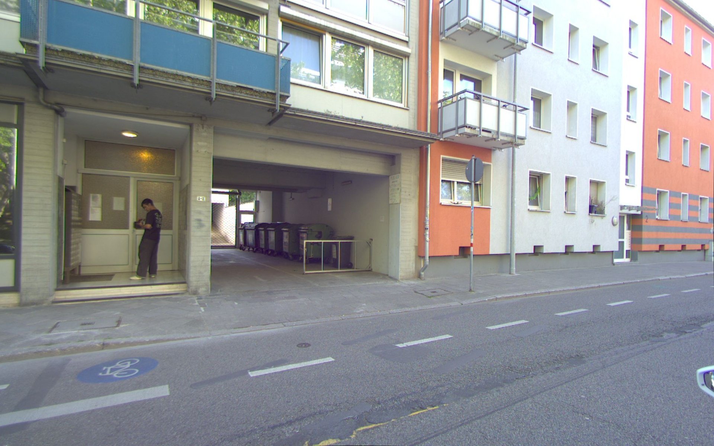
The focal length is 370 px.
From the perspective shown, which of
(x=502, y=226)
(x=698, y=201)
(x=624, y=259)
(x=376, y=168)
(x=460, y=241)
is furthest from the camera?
(x=698, y=201)

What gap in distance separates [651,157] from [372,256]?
1517 centimetres

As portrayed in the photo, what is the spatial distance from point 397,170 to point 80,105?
702 centimetres

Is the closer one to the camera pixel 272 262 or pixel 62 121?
pixel 62 121

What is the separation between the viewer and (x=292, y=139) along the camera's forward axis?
29.7ft

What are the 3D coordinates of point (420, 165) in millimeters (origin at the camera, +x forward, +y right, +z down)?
(10252, 1690, -1631)

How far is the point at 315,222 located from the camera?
522 inches

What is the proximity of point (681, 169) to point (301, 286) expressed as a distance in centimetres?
2145

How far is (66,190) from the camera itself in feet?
27.3

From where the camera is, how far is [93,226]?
28.2 ft

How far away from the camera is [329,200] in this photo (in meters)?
14.2

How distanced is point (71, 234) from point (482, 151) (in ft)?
36.6

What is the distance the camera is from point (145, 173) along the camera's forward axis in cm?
912

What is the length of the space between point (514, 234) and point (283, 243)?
28.4 feet

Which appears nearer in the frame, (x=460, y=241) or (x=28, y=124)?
(x=28, y=124)

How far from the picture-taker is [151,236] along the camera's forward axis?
8.10m

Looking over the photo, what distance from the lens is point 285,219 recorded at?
18.6 m

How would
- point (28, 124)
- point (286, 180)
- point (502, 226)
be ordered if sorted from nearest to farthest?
point (28, 124) < point (502, 226) < point (286, 180)

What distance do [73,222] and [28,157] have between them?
2058 mm

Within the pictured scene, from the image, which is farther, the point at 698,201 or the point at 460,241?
the point at 698,201

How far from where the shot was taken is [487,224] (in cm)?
1161

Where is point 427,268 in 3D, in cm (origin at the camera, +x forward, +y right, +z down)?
(1062, 198, 119)

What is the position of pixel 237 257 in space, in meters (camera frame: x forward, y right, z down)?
(14.30, -4.77, 1.17)
